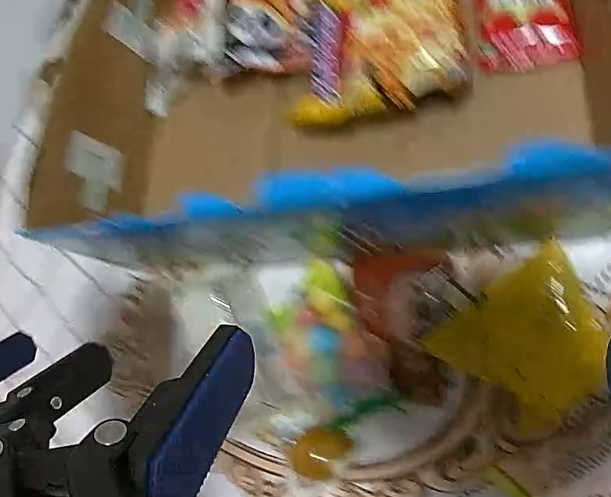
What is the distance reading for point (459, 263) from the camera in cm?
24.8

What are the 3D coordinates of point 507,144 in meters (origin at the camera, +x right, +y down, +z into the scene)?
(0.105, -0.054, 0.235)

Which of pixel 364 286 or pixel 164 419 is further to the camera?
pixel 364 286

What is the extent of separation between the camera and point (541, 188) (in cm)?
14.1

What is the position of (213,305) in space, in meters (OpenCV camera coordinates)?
(-0.063, 0.038, 0.322)

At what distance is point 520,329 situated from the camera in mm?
213

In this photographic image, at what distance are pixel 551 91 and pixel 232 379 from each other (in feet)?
0.726

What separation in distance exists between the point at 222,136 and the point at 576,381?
10.52 inches

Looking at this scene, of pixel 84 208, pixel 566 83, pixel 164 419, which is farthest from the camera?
pixel 84 208

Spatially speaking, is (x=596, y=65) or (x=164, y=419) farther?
(x=596, y=65)

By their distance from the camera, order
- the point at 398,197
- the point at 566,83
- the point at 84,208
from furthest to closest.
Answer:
the point at 84,208, the point at 566,83, the point at 398,197

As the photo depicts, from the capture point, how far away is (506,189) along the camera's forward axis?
142 millimetres

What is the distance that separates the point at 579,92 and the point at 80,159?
12.29 inches

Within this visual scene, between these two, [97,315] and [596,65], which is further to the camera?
[97,315]

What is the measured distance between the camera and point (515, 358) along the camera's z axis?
0.217m

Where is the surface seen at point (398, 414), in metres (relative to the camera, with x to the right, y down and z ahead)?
(0.048, 0.094, 0.260)

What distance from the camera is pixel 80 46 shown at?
0.299m

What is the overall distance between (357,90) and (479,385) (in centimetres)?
17.1

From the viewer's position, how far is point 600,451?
0.205m

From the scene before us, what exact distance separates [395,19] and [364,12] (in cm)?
2.1

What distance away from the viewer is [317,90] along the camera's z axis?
26.5cm

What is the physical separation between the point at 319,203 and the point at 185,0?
9.55 inches

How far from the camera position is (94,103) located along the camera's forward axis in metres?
0.313
